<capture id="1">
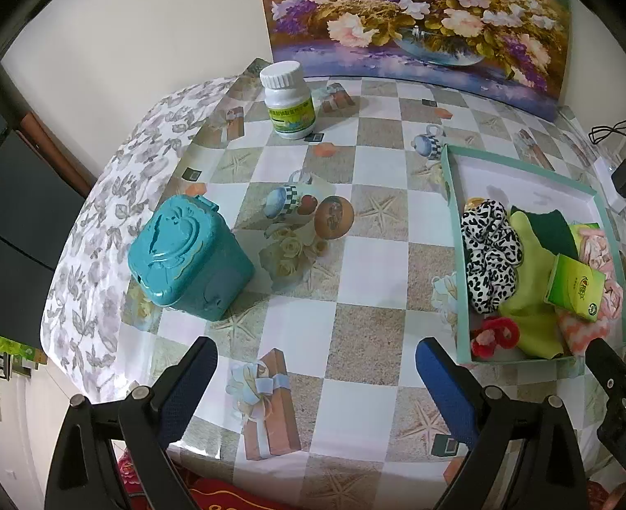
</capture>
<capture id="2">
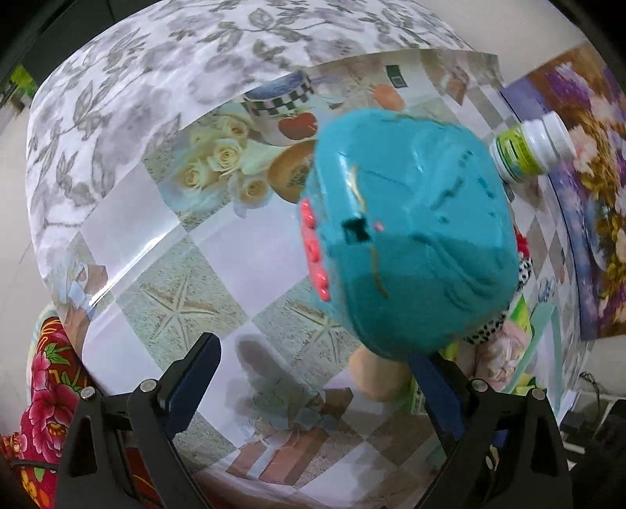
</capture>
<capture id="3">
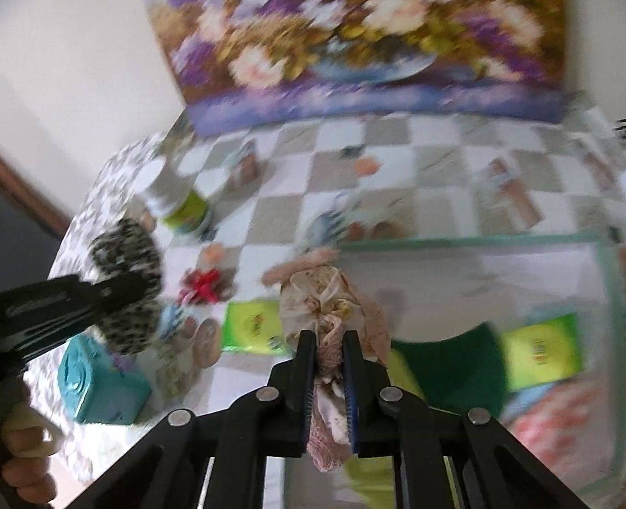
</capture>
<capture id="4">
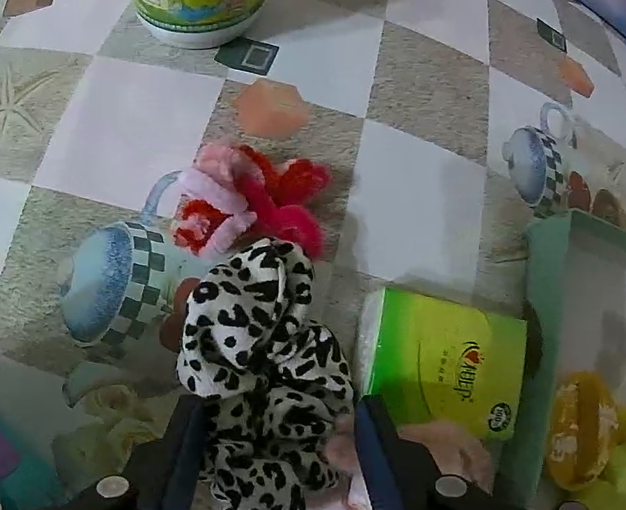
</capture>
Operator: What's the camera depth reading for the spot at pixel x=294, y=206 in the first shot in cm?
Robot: 27.0 cm.
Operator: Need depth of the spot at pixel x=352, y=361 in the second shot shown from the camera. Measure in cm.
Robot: 13.6 cm.
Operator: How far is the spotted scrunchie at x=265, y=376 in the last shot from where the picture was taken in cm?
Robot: 11.9 cm.
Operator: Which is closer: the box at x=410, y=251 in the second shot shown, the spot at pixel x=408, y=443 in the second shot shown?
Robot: The box at x=410, y=251 in the second shot shown.
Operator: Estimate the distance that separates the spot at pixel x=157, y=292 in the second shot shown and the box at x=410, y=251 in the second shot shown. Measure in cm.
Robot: 13.3 cm.
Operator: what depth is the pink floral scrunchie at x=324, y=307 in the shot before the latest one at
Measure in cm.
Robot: 12.0 cm.
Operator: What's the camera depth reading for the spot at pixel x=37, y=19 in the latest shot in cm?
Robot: 15.7 cm.
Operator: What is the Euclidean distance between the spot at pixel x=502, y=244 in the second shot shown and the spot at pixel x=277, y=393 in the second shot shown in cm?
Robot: 14.0 cm.
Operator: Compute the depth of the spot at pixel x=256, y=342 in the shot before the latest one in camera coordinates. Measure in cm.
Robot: 23.0 cm.
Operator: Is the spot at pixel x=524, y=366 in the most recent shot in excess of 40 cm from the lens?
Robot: No.
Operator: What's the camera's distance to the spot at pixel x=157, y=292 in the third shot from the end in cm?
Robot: 12.0 cm.
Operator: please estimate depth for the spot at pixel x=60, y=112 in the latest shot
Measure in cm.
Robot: 15.0 cm.
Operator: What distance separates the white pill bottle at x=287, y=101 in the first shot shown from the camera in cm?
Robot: 26.1 cm.
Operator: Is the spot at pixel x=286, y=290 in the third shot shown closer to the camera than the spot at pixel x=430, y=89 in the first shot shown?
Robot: Yes.
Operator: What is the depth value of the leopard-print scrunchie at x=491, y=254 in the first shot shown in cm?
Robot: 17.9 cm.
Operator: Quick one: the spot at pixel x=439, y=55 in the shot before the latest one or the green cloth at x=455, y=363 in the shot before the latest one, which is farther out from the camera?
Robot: The spot at pixel x=439, y=55 in the shot before the latest one.
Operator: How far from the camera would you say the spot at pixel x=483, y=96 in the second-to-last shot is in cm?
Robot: 29.4 cm.
